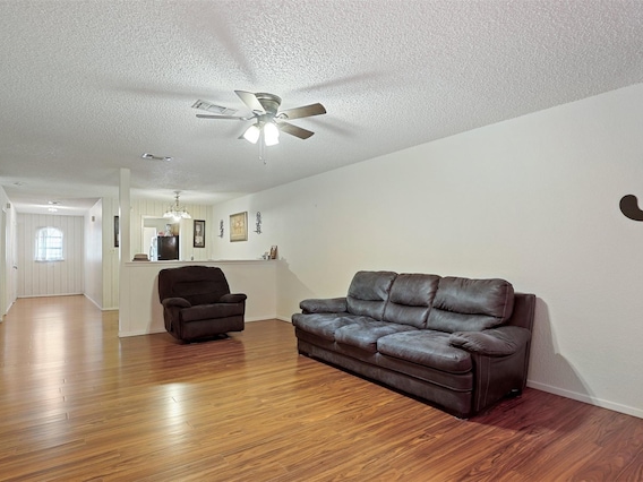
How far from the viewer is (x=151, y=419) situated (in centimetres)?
267

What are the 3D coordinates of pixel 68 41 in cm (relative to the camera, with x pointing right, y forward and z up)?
(-144, 215, 114)

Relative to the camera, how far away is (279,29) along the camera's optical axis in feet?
6.79

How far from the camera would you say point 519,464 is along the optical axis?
2.13 metres

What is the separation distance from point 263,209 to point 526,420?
18.6ft

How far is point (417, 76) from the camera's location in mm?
2655

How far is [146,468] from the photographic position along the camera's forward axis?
205 centimetres

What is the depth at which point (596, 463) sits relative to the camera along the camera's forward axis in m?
2.15

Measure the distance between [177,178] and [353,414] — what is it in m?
4.85

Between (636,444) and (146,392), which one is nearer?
(636,444)

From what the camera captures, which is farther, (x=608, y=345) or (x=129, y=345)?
(x=129, y=345)

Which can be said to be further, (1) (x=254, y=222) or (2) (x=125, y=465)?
(1) (x=254, y=222)

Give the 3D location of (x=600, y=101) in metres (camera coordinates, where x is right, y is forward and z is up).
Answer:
(2.16, 2.96, 1.08)

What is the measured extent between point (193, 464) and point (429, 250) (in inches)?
120

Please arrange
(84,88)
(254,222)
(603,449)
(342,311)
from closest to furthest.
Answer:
(603,449) < (84,88) < (342,311) < (254,222)

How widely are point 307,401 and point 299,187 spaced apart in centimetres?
397

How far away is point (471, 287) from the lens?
3.40 m

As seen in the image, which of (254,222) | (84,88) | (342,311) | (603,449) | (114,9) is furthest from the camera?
(254,222)

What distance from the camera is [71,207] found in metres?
9.63

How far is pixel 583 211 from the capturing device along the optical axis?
9.97ft

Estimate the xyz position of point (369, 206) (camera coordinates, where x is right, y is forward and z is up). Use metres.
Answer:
(0.63, 4.98, 0.45)

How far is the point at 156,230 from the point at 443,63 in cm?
860

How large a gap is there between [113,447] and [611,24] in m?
3.71
